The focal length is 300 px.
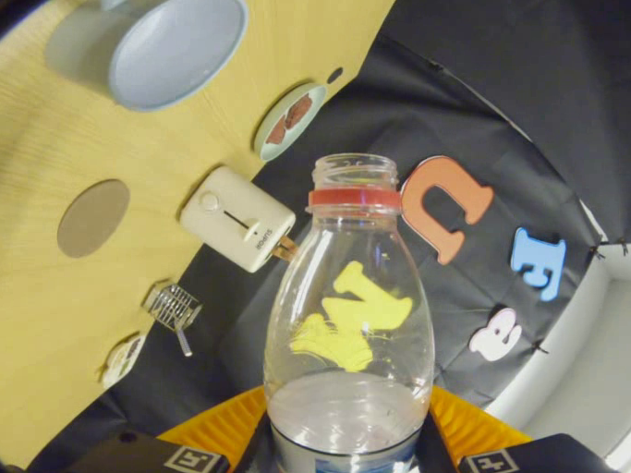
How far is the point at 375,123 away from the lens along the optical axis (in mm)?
827

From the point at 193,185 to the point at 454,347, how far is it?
40.63 inches

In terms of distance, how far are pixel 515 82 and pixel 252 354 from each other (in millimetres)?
1265

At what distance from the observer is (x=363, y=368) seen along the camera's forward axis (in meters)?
0.082

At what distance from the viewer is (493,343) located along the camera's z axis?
0.992 metres

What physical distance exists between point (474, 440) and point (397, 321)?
5.7 cm

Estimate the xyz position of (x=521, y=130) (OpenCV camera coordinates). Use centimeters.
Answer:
(73.5, -47.7, 86.5)

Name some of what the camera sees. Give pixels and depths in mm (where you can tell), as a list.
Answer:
- white toaster (237, 217)
- small wire rack (173, 306)
- pale blue-grey cup (167, 46)
- clear plastic bottle (349, 329)
- wooden table (14, 309)
- round brown coaster (94, 217): 252 mm

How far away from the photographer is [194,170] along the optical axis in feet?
1.376

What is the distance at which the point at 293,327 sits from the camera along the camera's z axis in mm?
91

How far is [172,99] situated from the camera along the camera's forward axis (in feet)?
0.457

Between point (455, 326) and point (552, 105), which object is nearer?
point (552, 105)

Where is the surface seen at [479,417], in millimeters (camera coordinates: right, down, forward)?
(59, 75, 80)

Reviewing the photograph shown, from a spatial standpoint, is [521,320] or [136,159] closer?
[136,159]

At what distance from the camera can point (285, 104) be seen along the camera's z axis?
46.7 centimetres

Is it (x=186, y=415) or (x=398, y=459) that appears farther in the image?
(x=186, y=415)

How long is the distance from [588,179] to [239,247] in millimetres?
1229

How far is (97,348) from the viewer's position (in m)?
0.431
